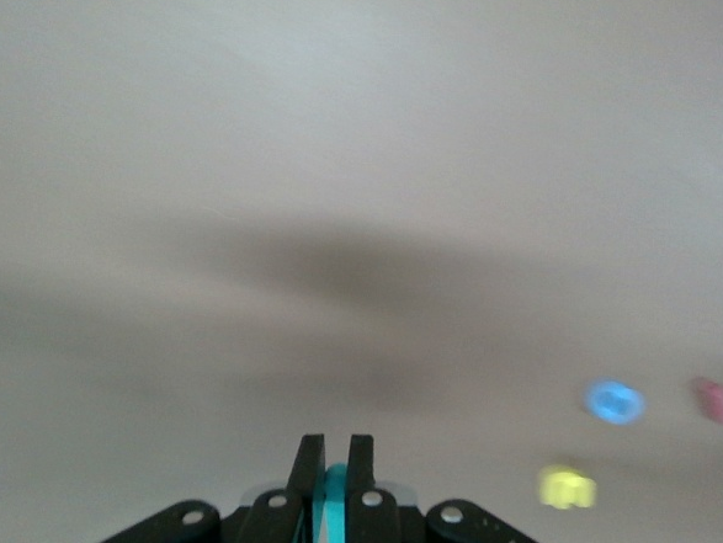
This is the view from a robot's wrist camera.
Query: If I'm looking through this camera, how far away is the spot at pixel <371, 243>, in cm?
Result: Estimated at 25.8 cm.
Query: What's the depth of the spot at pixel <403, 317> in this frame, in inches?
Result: Maybe 10.6 in.
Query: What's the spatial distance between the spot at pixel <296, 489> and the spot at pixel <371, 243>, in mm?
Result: approx 155 mm
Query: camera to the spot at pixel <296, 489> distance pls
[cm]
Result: Roughly 12.4 cm from the viewpoint.
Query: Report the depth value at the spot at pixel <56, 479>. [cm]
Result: The camera is 28.5 cm from the spot at pixel <56, 479>.
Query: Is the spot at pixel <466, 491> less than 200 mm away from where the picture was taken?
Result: no
